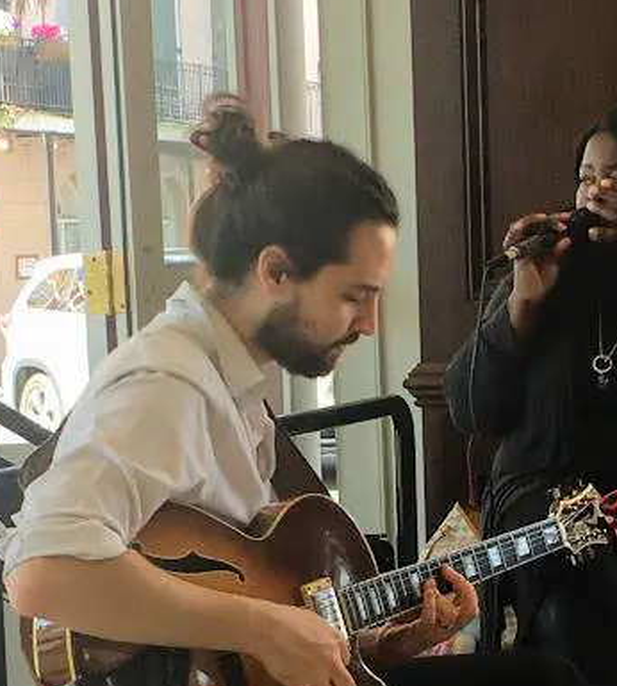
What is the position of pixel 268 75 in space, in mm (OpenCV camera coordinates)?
(-84, -562, 3466)

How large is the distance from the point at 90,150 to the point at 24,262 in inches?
13.5

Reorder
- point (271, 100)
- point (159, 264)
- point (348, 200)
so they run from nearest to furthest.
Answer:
1. point (348, 200)
2. point (159, 264)
3. point (271, 100)

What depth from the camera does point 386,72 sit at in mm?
3437

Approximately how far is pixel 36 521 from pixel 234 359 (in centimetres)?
30

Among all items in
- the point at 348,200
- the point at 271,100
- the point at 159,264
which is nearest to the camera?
the point at 348,200

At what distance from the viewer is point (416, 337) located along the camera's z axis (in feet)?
11.2

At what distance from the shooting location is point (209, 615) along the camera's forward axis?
1.56m

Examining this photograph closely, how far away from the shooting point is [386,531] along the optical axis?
352cm

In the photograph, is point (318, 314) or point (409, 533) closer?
point (318, 314)

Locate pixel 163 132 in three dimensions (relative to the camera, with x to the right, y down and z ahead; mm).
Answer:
(-265, -384, 3025)

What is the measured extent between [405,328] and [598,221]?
959 millimetres

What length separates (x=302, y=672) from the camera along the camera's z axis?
5.33 ft

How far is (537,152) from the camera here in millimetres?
3068

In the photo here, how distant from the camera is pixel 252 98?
343 centimetres

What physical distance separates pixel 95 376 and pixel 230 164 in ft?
0.93

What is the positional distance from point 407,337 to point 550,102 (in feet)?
2.07

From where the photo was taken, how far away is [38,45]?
3.11 metres

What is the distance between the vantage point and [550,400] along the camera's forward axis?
255 cm

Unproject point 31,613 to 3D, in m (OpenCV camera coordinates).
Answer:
(-0.25, 0.25, 1.52)

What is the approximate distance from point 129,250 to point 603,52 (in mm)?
940

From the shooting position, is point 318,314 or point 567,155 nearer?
point 318,314

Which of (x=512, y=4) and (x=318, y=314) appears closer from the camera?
(x=318, y=314)
